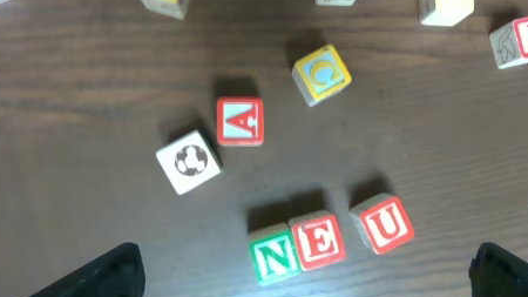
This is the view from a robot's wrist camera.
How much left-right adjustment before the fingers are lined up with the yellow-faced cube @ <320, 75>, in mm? right 11
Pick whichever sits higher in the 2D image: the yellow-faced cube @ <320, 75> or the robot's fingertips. the yellow-faced cube @ <320, 75>
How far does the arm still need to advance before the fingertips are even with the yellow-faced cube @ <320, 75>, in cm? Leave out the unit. 17.7
